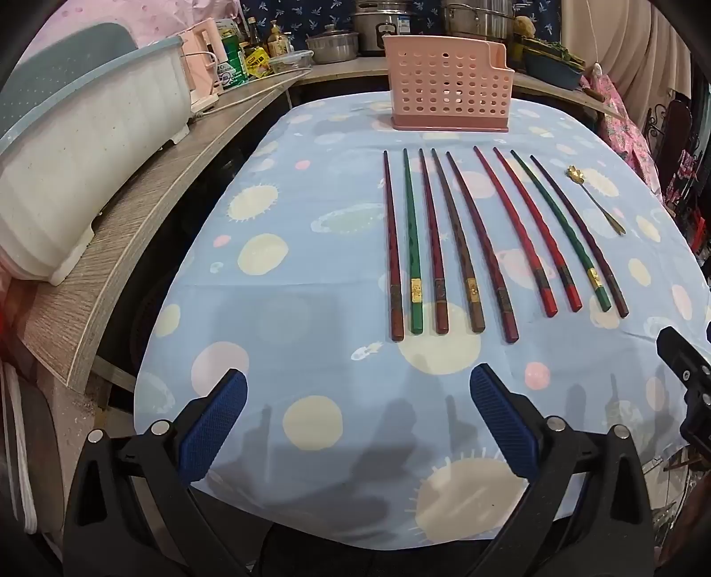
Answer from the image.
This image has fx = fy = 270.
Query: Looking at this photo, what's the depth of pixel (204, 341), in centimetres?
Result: 18.4 cm
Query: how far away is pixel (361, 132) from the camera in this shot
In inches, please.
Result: 13.7 in
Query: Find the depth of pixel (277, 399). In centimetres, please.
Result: 15.3 cm
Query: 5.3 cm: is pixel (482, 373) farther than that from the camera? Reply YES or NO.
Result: YES
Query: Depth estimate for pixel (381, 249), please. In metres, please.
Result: 0.213 m
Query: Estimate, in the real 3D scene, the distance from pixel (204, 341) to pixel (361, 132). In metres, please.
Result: 0.336 m
